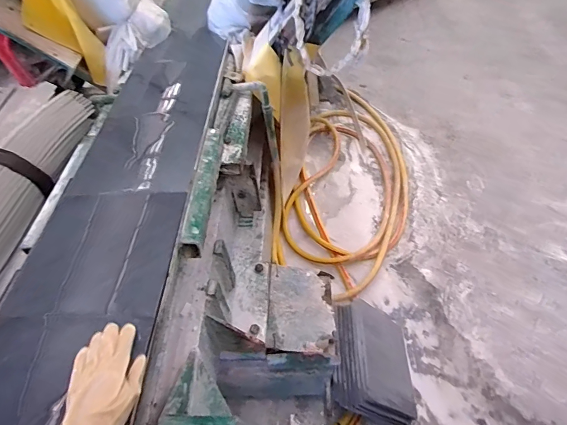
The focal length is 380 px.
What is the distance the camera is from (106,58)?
1327mm

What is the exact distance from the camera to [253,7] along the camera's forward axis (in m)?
1.325

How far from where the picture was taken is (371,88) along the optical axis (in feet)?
7.790

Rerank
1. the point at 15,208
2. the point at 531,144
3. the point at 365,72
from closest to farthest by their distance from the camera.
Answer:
the point at 15,208
the point at 531,144
the point at 365,72

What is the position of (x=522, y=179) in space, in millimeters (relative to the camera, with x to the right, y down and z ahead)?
(1163, -162, 1846)

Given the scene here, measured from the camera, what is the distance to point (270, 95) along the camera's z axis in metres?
1.264

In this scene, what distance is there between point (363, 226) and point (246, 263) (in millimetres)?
729

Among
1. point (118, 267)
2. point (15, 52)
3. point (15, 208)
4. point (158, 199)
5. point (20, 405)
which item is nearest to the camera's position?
point (20, 405)

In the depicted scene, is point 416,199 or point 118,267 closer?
point 118,267

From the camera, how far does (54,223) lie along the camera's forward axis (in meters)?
0.831

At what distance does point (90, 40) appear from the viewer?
128.2 centimetres

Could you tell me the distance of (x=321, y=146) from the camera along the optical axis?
6.801 feet

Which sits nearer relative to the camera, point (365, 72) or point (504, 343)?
point (504, 343)

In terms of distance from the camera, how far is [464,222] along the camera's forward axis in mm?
1731

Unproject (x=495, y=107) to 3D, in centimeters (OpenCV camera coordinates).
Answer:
(121.9, -60.1, 216.5)

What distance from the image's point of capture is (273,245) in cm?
162.6

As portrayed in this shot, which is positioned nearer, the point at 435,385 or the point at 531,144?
the point at 435,385

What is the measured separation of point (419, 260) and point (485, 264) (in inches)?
10.49

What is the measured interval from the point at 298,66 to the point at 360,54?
0.217 meters

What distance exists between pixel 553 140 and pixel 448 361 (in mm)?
1359

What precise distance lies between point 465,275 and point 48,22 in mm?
1795

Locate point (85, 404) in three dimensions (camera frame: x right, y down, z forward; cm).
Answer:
(-28.4, 27.5, 55.9)

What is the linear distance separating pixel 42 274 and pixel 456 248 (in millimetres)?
1513
